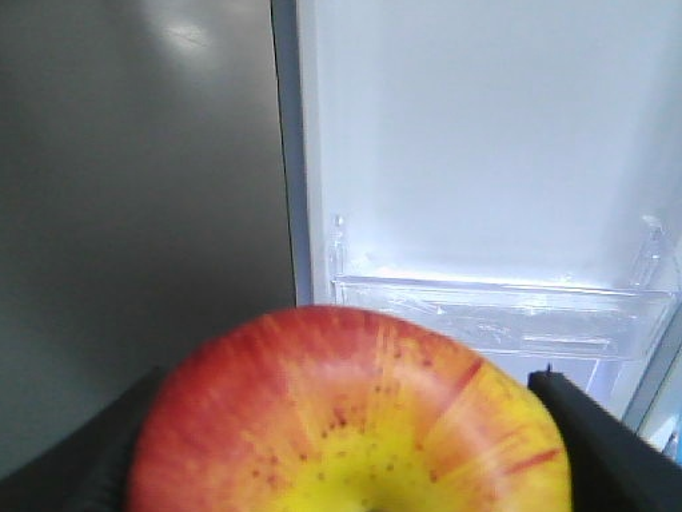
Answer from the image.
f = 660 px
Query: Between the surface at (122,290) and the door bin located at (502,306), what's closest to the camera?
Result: the door bin located at (502,306)
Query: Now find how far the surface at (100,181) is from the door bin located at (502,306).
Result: 170 centimeters
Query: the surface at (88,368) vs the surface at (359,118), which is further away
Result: the surface at (88,368)
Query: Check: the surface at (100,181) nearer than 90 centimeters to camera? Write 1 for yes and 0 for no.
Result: 0
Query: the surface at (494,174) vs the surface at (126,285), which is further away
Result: the surface at (126,285)
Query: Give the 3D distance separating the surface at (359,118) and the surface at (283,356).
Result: 43 centimeters
